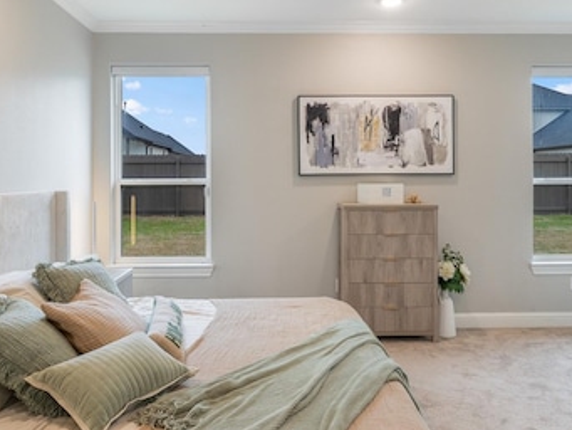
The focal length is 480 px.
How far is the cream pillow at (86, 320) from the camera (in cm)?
184.1
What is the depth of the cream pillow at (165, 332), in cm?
225.9
